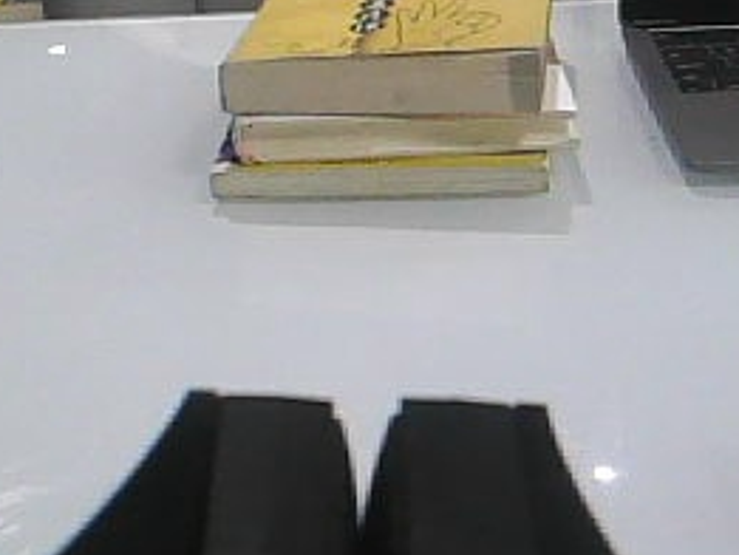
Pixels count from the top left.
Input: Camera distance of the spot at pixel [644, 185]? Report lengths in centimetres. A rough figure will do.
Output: 63 centimetres
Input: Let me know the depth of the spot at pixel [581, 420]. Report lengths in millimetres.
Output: 462 millimetres
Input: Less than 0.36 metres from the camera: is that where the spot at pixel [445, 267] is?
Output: Nope
